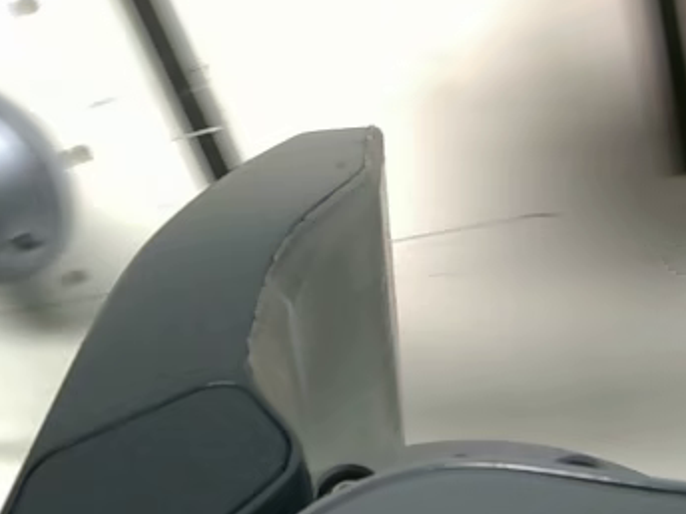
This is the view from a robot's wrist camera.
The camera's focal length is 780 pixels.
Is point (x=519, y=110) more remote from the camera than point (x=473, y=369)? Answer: no
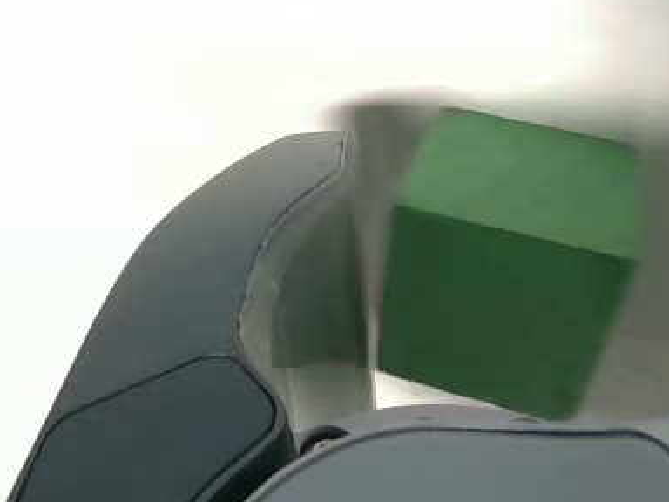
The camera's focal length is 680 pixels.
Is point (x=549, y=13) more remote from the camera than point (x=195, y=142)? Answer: no
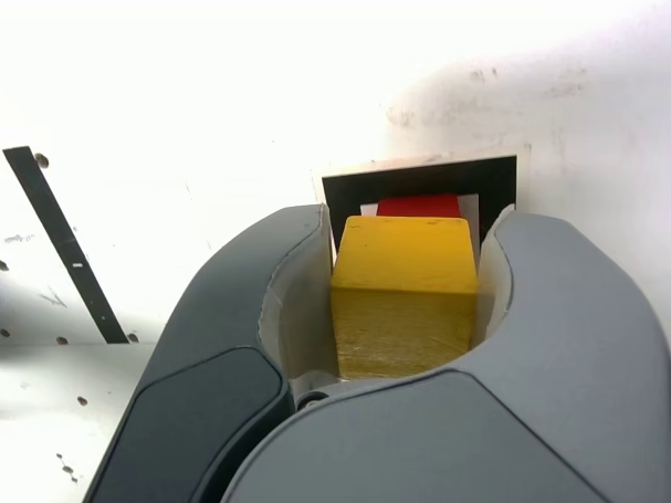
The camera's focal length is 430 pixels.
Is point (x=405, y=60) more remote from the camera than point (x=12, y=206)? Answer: no
